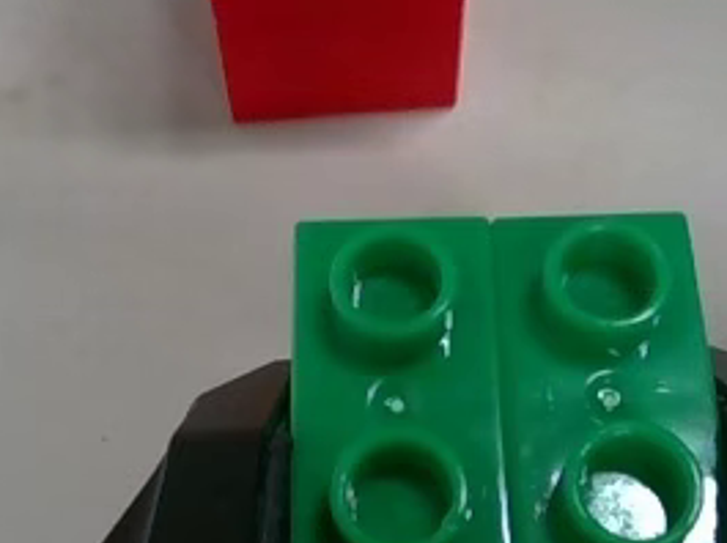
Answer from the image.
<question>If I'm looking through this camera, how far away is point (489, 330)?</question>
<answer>3.2 in.</answer>
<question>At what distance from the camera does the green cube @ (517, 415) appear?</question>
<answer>3.1 in.</answer>
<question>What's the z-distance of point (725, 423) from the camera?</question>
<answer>3.1 in.</answer>
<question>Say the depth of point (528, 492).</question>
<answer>3.0 in.</answer>
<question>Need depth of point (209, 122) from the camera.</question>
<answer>5.8 in.</answer>
